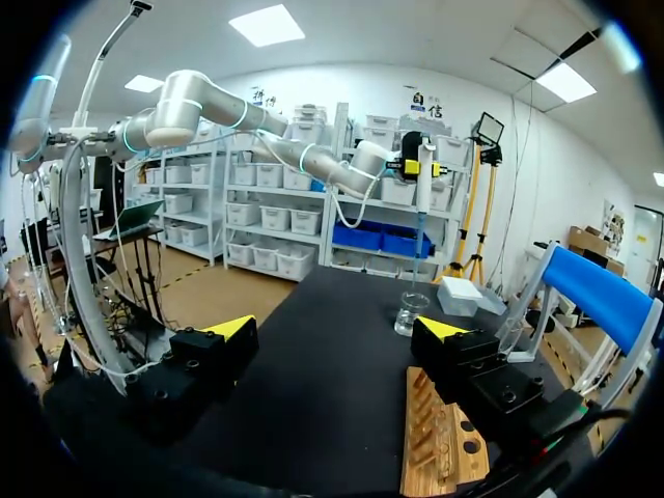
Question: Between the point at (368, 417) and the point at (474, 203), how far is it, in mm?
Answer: Approx. 2406 mm.

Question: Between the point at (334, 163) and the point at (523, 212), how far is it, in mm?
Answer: Approx. 2599 mm.

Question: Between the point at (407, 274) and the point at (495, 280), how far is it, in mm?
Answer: Approx. 1265 mm.

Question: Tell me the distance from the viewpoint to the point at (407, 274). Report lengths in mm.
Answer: Approx. 2081 mm.

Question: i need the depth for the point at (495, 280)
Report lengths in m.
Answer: Approx. 2.149 m.

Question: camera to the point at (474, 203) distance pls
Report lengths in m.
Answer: Approx. 2.023 m.

